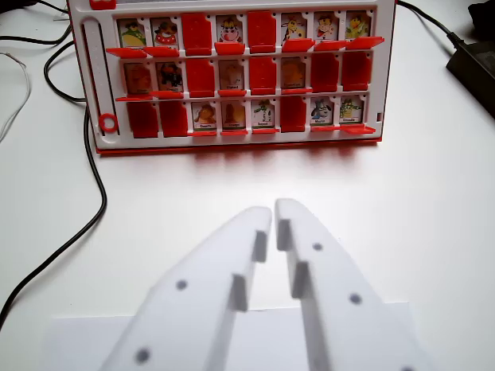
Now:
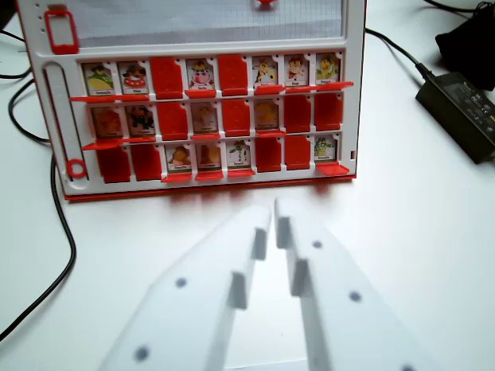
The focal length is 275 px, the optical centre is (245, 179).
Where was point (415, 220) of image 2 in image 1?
[440, 184]
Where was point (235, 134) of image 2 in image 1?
[260, 93]
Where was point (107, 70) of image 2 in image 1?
[141, 26]
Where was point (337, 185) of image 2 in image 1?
[362, 148]
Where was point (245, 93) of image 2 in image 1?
[273, 50]
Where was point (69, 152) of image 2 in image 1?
[102, 107]
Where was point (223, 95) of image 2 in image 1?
[251, 53]
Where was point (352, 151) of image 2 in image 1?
[379, 113]
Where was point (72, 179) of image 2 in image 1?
[103, 133]
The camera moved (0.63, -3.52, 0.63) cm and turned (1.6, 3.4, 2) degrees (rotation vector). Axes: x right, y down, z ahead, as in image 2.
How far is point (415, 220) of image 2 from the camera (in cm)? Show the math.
In image 1: (440, 184)
Lens distortion: small
Without the rotation = (440, 184) rotated by (-1.6, -3.4, -2) degrees = (417, 185)
Shift in y = 185 − 220 = -35 px
Pixels from centre = 185 − 179 = 6 px
Depth = (focal length × move down − pixels from centre × move ahead) / shift = (275 × (-3.52) − 6 × 0.63) / (-35) = (-968 − 3.78) / (-35) = -971.78 / (-35) = 27.8 cm
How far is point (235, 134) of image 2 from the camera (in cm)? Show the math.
In image 1: (260, 93)
Lens distortion: small
Without the rotation = (260, 93) rotated by (-1.6, -3.4, -2) degrees = (241, 101)
Shift in y = 101 − 134 = -33 px
Pixels from centre = 101 − 179 = -78 px
Depth = (focal length × move down − pixels from centre × move ahead) / shift = (275 × (-3.52) − (-78) × 0.63) / (-33) = (-968 − (-49.14)) / (-33) = -918.86 / (-33) = 27.8 cm
